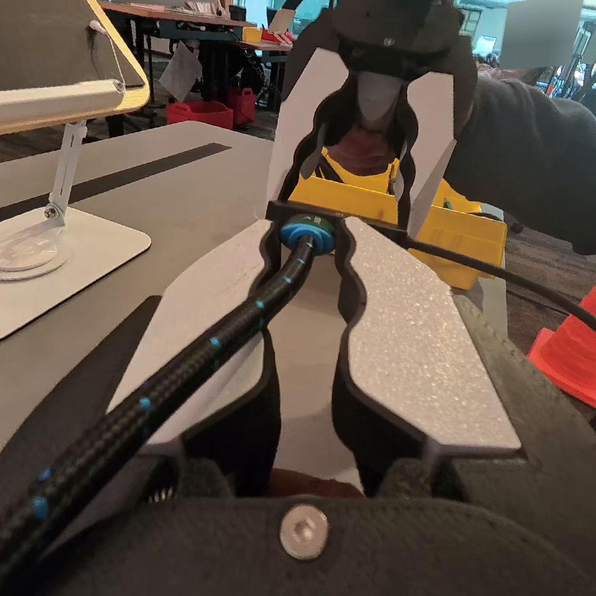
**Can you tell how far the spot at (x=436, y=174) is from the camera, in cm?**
19.1 centimeters.

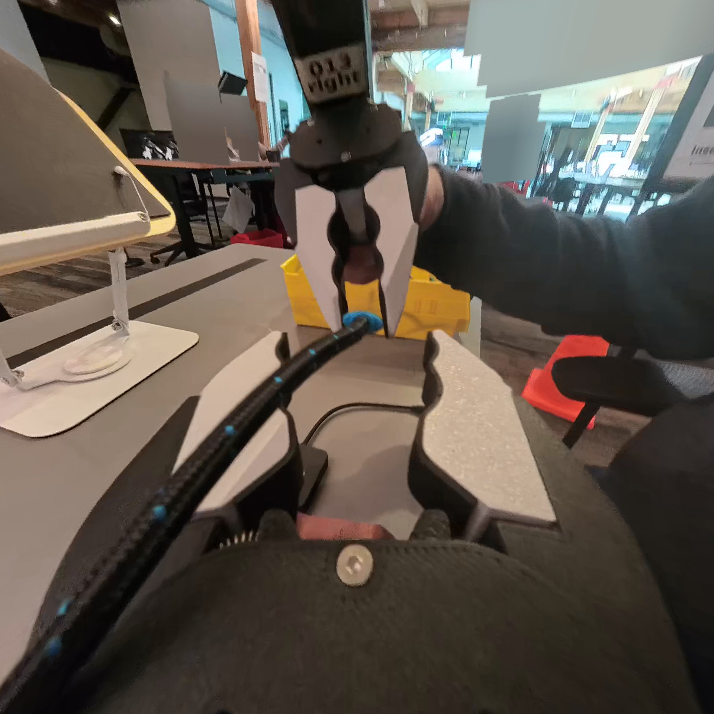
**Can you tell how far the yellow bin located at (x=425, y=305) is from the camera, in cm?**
44.9 centimeters.

